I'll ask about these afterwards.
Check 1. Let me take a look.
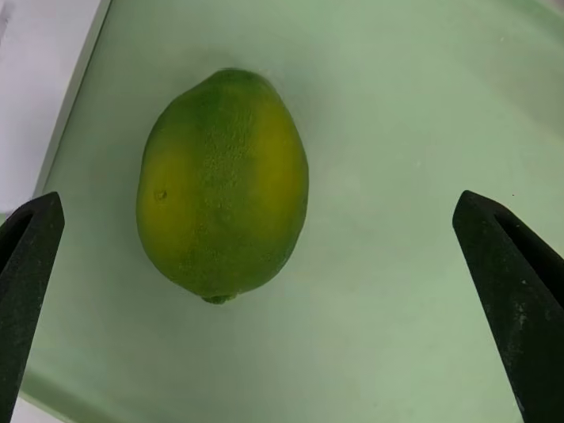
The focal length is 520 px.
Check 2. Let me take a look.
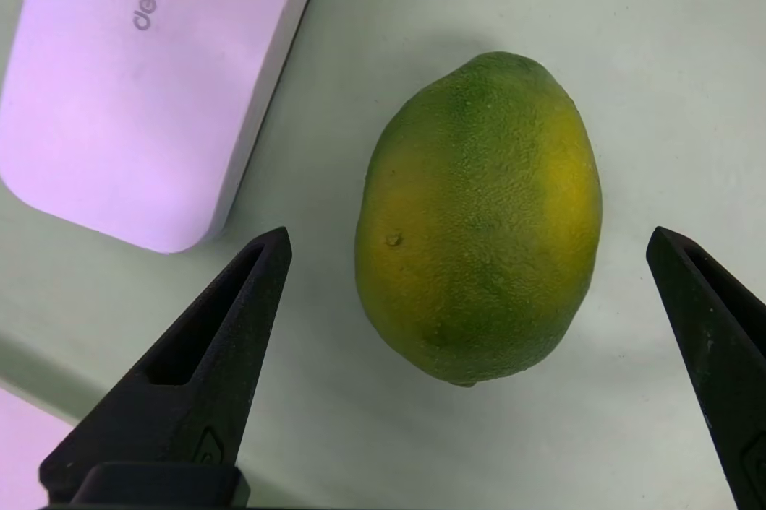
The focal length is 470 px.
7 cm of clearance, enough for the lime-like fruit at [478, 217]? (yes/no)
yes
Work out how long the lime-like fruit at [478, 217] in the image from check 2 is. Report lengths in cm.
8.0
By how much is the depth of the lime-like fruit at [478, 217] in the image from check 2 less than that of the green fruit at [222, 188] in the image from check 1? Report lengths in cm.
7.0
